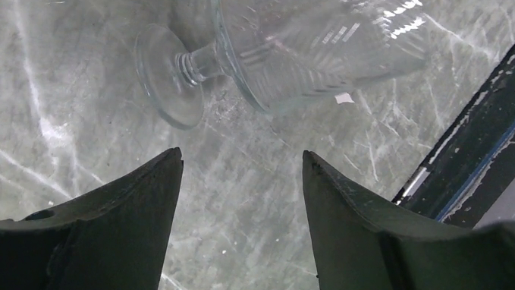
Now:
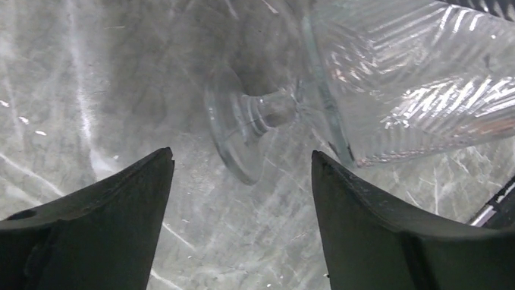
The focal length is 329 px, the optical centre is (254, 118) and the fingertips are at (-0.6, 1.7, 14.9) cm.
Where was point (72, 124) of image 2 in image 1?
[21, 93]
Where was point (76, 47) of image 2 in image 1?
[20, 21]
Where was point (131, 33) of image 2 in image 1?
[71, 7]
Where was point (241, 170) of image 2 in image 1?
[184, 134]
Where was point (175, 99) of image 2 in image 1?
[117, 68]
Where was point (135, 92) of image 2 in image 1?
[79, 63]
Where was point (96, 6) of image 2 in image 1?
out of view
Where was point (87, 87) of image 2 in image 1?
[33, 58]
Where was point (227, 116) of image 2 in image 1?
[167, 85]
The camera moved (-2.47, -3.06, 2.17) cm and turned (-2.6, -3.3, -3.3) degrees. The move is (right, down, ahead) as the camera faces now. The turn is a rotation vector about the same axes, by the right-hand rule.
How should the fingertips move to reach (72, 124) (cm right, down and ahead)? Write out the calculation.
Match in image 1: (21, 93)
Lens distortion: small
Corrected for the turn = (21, 93) rotated by (2.6, 3.3, 3.3) degrees = (49, 67)
Disparity in y = 67 − 124 = -57 px
Pixels from centre = 67 − 118 = -51 px
Depth = (focal length × move down − pixels from centre × move ahead) / disparity = (329 × (-3.06) − (-51) × 2.17) / (-57) = (-1006.74 − (-110.67)) / (-57) = -896.07 / (-57) = 15.7 cm
Right of the camera = (x − centre x) × depth / focal length = (72 − 254) × 15.7 / 329 = -8.7 cm
Down from the camera = (y − centre y) × depth / focal length = (124 − 118) × 15.7 / 329 = 0.3 cm
Offset = (right, down, depth) − fingertips = (-8.7, 0.3, 15.7) − (-0.6, 1.7, 14.9) = (-8.1, -1.4, 0.8) cm
Between the fingers? no
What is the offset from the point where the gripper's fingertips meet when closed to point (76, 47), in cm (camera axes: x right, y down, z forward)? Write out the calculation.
Match in image 1: (20, 21)
Lens distortion: small
Corrected for the turn = (20, 21) rotated by (2.6, 3.3, 3.3) degrees = (50, -4)
Disparity in y = -4 − 47 = -51 px
Pixels from centre = -4 − 118 = -122 px
Depth = (focal length × move down − pixels from centre × move ahead) / disparity = (329 × (-3.06) − (-122) × 2.17) / (-51) = (-1006.74 − (-264.74)) / (-51) = -742 / (-51) = 14.5 cm
Right of the camera = (x − centre x) × depth / focal length = (76 − 254) × 14.5 / 329 = -7.8 cm
Down from the camera = (y − centre y) × depth / focal length = (47 − 118) × 14.5 / 329 = -3.1 cm
Offset = (right, down, depth) − fingertips = (-7.8, -3.1, 14.5) − (-0.6, 1.7, 14.9) = (-7.2, -4.8, -0.4) cm
Between the fingers? no
